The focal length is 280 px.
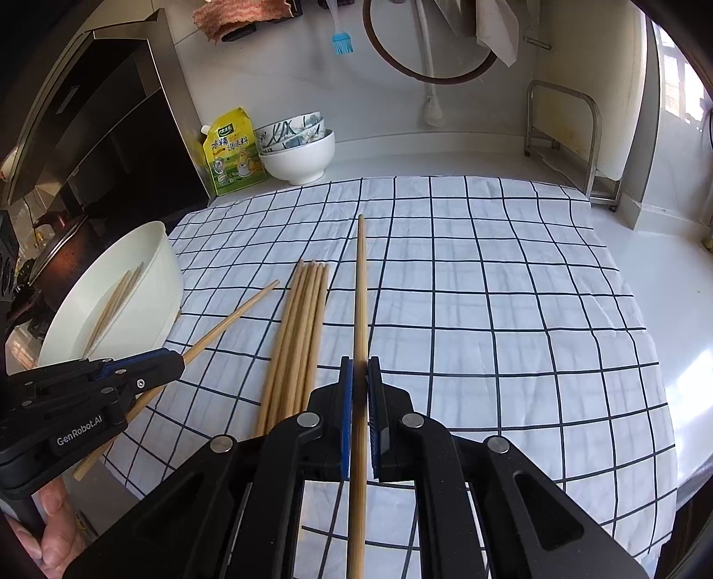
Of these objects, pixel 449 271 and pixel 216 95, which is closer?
pixel 449 271

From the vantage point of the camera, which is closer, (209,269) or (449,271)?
(449,271)

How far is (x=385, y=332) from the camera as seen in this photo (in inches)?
8.14

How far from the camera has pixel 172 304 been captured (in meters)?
0.25

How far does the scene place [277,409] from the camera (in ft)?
0.57

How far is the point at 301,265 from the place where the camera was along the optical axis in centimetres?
27.5

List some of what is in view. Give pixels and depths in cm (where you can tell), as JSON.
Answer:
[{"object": "basin", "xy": [165, 267], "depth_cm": 23.6}, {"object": "dark pot", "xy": [67, 249]}]

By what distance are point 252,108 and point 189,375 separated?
0.50 meters

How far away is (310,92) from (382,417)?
1.753 ft

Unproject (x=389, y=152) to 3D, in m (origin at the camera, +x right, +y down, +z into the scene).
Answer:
(0.059, -0.289, 0.463)

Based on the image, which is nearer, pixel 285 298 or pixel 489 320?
pixel 489 320

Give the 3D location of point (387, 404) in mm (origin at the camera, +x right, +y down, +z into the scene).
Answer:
(10, 34, 88)

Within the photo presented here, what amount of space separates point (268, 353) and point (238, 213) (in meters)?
0.29

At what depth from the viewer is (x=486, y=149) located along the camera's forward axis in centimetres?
42.5

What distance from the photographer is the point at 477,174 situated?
1.207 ft

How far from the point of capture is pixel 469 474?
0.06 metres

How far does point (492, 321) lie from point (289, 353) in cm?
15.8

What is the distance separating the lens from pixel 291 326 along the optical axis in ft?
0.72
